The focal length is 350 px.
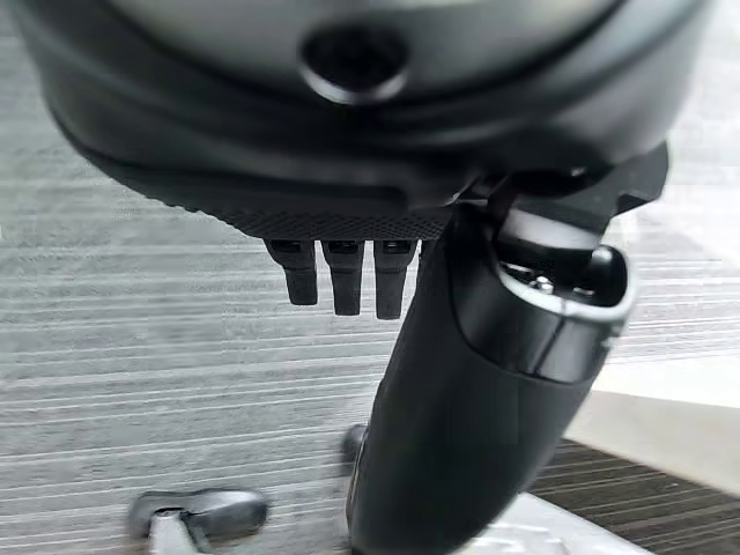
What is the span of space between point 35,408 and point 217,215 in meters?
0.654

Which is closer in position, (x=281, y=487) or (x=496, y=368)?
(x=496, y=368)

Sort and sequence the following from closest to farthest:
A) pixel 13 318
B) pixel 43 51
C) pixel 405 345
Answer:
pixel 43 51 < pixel 405 345 < pixel 13 318

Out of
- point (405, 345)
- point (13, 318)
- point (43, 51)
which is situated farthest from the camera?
point (13, 318)

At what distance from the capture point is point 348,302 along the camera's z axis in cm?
18.8

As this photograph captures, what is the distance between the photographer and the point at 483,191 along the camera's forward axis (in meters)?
0.060

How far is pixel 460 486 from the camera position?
0.257 ft

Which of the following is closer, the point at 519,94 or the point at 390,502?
the point at 519,94

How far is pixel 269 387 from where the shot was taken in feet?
1.794

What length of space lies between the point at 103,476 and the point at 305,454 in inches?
11.39

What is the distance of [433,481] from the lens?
0.264 feet

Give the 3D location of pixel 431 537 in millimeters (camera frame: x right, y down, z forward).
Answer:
(12, 61, 87)

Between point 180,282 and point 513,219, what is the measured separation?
0.570 m

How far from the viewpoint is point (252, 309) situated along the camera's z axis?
53.8 centimetres

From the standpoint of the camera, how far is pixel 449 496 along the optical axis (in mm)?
81

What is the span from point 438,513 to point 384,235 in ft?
0.227

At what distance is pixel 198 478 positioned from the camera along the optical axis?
1.734 feet

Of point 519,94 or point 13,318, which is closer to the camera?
point 519,94

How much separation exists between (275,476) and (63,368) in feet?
1.147

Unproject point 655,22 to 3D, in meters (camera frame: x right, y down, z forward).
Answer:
(0.031, -0.031, 0.039)

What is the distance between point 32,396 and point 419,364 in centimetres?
67.9

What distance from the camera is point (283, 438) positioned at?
1.809 ft

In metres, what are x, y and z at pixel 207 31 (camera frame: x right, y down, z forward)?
(-0.021, -0.031, 0.041)
